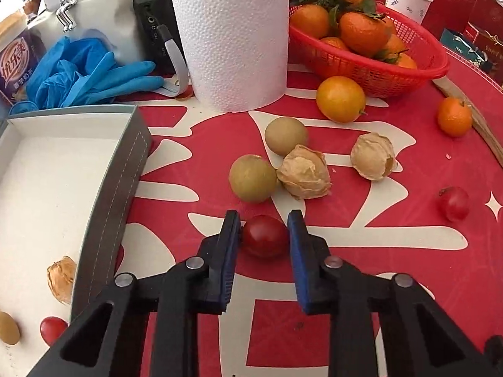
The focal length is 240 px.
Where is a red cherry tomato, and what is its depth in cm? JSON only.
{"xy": [264, 238], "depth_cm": 10.9}
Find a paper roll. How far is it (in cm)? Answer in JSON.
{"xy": [229, 35], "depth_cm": 12.7}
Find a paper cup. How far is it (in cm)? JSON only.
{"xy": [409, 0], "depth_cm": 21.0}
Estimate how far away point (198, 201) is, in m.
0.138
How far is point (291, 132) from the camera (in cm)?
13.8
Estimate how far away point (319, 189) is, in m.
0.124
